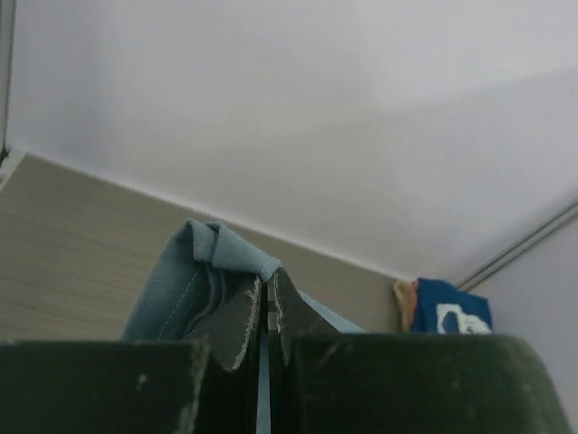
1. How much is the distance from pixel (317, 5) to pixel (59, 59)? (Unit: mm) A rough figure will do. Leave out the unit.
437
2. How far from the camera would you say pixel (400, 104) is? (Unit: mm) A rough figure will do. Leave out the unit.
772
3. From the camera's point of view, is pixel (59, 59) more than 1000 millimetres away? Yes or no?
no
4. Distance of pixel (525, 332) from the lens? (Unit: mm) A rough figure will do. Leave out the unit.
989
5. How far from the camera would you say pixel (466, 309) is? (Unit: mm) A rough figure will do. Leave out the unit.
998
6. What's the distance to pixel (317, 5) from the camera position? (Unit: mm) A rough figure will do. Leave out the unit.
637
7. Need the farther of pixel (426, 223) and pixel (534, 83) from the camera.
pixel (426, 223)
8. Tell me the distance between pixel (426, 223) and pixel (400, 104). (Unit: mm) A rough figure will do. Leave out the unit.
350
